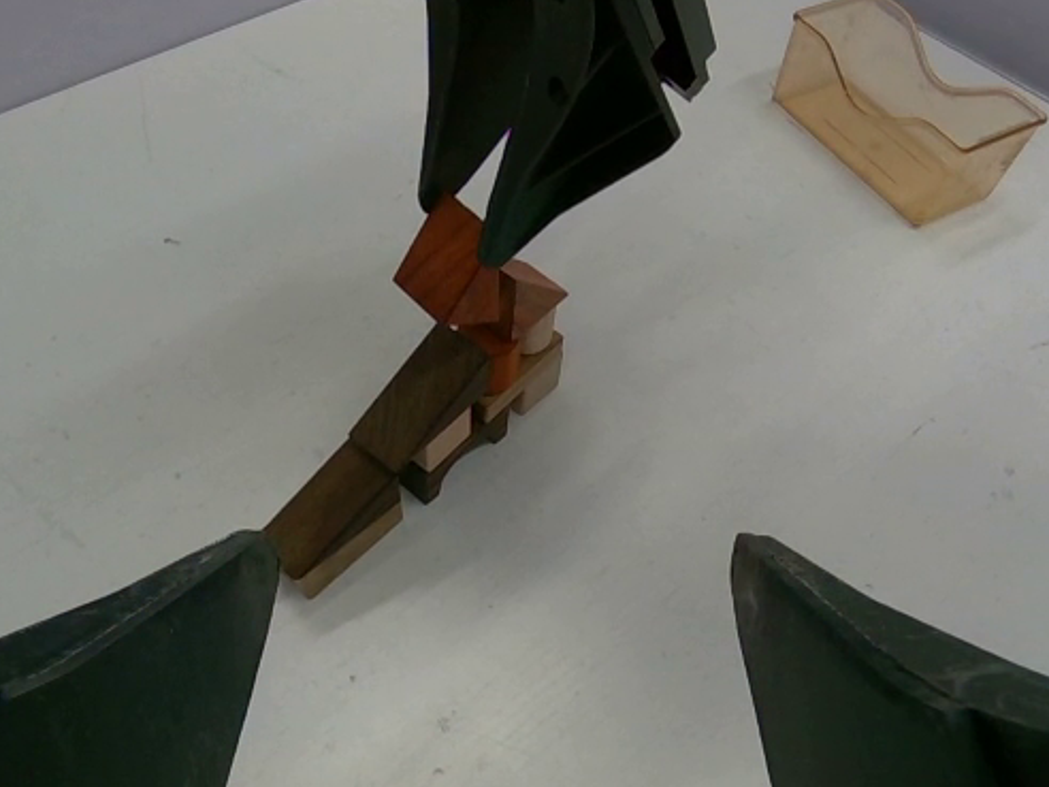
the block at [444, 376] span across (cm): 3
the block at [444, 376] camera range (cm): 36
